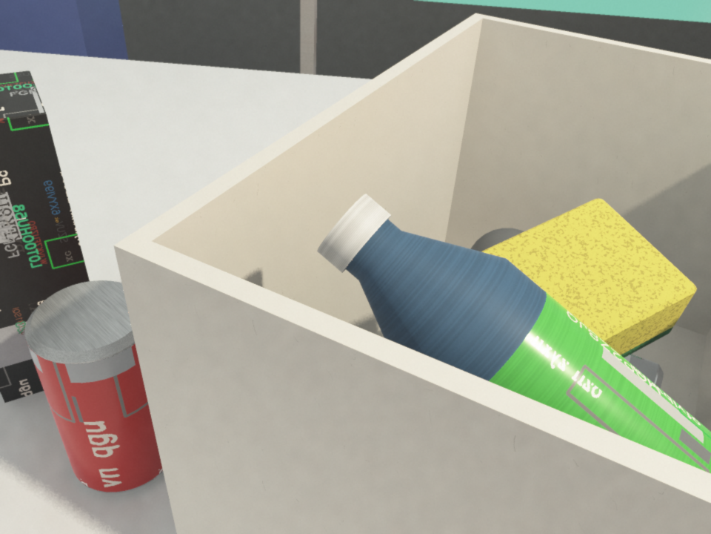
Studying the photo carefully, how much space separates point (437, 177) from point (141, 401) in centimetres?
29.5

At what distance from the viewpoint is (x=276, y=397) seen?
22.9 cm

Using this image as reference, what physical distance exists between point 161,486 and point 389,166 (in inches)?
9.93

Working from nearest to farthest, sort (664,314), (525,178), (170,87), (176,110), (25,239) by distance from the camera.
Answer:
(664,314) < (25,239) < (525,178) < (176,110) < (170,87)

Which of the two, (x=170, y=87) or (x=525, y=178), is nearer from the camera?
(x=525, y=178)

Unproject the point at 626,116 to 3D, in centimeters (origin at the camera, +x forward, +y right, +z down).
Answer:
(47.6, 20.5, -11.3)

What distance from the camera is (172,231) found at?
0.794ft

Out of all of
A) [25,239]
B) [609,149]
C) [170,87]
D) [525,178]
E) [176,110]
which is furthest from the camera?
[170,87]

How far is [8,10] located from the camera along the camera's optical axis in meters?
2.17

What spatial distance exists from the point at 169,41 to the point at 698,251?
3494mm

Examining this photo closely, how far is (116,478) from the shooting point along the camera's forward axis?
380mm

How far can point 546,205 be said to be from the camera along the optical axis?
54.5 cm

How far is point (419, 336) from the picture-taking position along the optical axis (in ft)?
0.74

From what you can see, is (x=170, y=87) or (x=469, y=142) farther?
(x=170, y=87)

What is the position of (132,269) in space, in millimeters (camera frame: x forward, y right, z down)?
(231, -82, 1)

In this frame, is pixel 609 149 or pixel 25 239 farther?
pixel 609 149

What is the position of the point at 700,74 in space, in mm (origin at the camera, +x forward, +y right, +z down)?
(438, 240, -134)

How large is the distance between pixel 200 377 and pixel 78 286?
6.01 inches

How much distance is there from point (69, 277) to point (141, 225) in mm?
222

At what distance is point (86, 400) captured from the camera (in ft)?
1.10

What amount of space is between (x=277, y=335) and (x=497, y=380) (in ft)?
0.25

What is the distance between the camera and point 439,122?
482 mm

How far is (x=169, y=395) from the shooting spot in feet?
0.88
